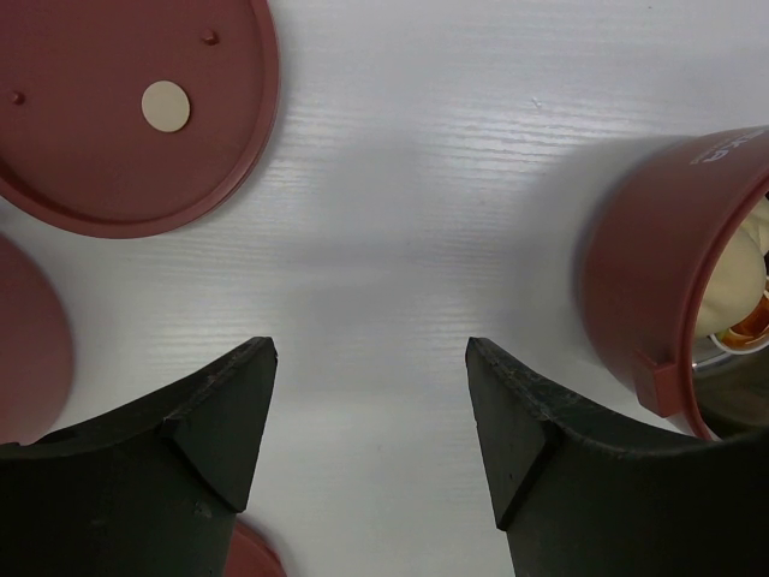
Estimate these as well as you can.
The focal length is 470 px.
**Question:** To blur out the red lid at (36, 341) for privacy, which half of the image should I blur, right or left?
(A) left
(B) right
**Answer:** (A) left

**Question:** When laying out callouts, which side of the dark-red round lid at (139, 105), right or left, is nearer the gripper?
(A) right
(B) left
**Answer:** (A) right

